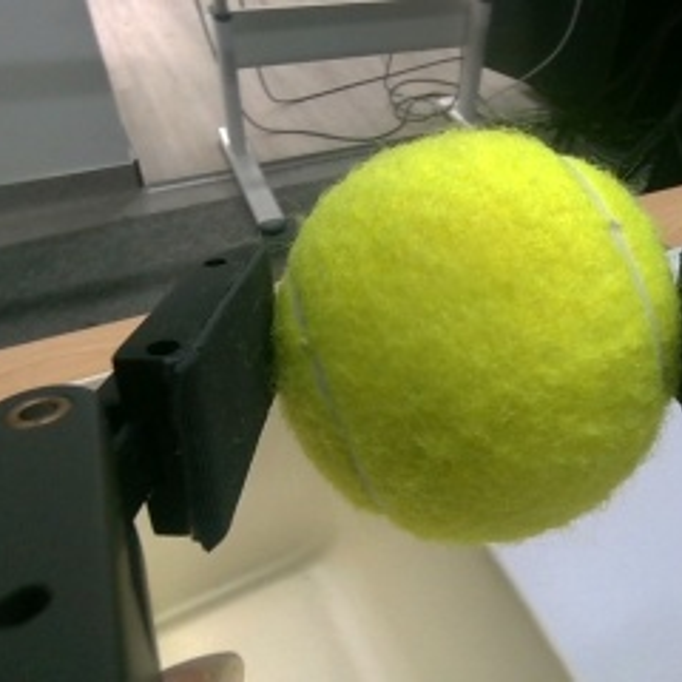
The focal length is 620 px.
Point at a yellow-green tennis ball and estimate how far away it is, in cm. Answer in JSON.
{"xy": [478, 314], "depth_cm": 6.9}
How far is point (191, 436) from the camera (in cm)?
7.6
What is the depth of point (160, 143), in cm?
184.5
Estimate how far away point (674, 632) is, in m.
0.307
